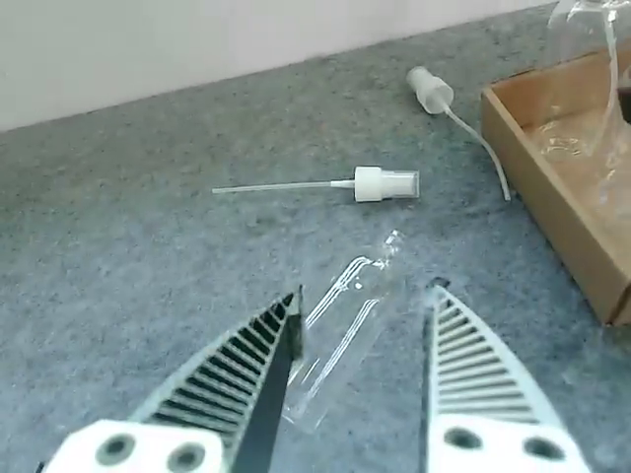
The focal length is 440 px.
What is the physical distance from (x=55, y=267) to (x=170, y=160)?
0.120 metres

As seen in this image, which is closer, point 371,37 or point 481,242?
point 481,242

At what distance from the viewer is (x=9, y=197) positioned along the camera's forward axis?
39.6 cm

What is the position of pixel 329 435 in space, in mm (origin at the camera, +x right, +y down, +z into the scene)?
(7, 94, 210)

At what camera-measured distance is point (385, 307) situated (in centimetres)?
24.4

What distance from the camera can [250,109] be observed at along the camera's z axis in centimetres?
39.1

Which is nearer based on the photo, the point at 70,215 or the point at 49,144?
the point at 70,215

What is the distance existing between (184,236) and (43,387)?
12.4cm

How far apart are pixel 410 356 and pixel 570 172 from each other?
5.94 inches

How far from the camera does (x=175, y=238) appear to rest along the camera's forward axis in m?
0.315

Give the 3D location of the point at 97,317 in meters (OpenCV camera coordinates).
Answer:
(-0.141, 0.053, 0.287)

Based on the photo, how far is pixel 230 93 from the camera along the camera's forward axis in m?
0.414

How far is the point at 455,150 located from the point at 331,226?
101mm

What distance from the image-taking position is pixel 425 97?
0.324 metres

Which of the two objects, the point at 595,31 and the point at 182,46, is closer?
the point at 595,31

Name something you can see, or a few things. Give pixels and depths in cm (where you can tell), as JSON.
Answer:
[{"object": "bare clear bottle", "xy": [346, 315]}, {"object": "box wall", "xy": [546, 186], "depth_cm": 22.6}]

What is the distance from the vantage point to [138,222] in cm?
33.5

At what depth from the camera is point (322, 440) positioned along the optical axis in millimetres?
209
